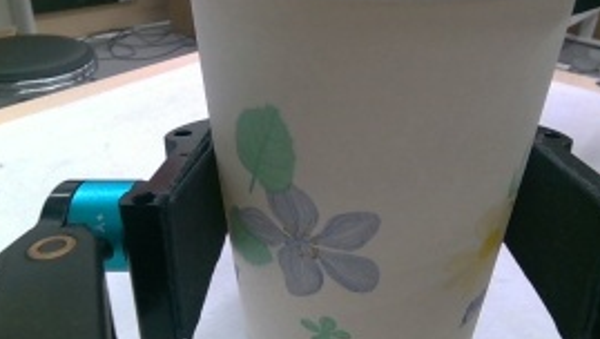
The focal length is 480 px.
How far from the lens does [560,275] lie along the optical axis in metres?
0.083

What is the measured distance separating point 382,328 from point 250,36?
0.175 feet

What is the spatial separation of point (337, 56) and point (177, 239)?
39 mm

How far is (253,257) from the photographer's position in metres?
0.088

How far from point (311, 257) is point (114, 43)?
2.680 meters

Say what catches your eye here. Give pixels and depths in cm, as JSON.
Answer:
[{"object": "paper cup", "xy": [382, 159], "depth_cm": 6.7}]

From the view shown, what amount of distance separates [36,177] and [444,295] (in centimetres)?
32.3

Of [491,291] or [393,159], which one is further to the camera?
[491,291]

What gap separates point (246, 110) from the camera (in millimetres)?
72

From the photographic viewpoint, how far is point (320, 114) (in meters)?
0.065

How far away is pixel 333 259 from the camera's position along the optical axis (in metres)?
0.078

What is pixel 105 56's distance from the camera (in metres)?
2.310

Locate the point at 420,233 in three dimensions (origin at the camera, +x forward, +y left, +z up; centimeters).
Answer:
(7.4, -1.9, -1.0)

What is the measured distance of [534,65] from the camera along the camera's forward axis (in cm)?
6.6

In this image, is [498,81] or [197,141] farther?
[197,141]

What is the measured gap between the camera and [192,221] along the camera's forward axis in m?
0.082

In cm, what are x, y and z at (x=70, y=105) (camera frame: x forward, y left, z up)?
(43.4, 20.4, 5.7)

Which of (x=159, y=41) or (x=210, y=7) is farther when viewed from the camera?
(x=159, y=41)
